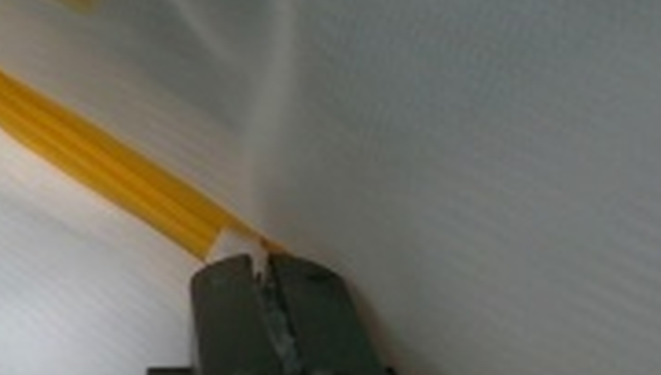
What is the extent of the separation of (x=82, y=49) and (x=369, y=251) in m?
0.05

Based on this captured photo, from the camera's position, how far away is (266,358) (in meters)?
0.08

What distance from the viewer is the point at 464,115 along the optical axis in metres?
0.08

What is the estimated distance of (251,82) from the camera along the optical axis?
94mm

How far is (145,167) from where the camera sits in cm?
10.5

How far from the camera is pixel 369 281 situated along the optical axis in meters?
0.10

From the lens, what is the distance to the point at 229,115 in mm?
97

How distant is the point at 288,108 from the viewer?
0.302 feet

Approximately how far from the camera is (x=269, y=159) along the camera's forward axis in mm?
96

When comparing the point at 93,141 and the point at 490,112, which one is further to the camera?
the point at 93,141

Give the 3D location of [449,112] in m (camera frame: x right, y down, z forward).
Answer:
(0.011, -0.007, 0.084)

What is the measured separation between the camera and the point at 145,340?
10.3 centimetres

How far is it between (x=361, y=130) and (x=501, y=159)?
15 mm

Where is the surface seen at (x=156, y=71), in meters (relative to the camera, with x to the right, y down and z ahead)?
(-0.022, -0.014, 0.100)

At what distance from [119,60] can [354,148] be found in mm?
34

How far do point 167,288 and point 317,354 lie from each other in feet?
0.10

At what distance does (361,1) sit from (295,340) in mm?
35

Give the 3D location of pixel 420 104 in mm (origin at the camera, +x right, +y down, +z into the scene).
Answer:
(9, -8, 85)
